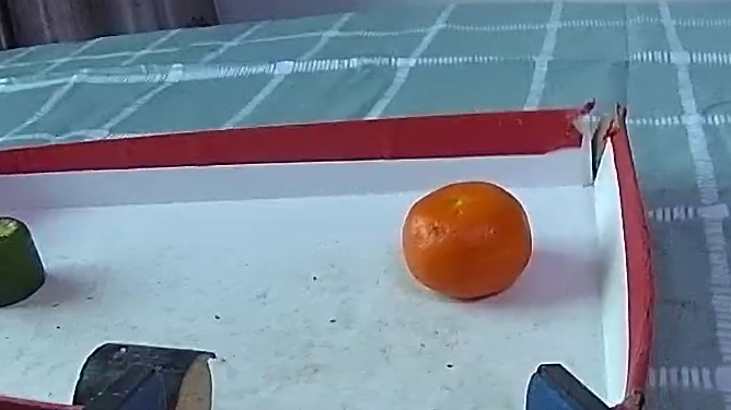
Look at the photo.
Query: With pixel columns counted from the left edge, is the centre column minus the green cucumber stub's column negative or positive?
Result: positive
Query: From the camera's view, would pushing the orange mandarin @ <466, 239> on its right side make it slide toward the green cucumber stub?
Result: yes
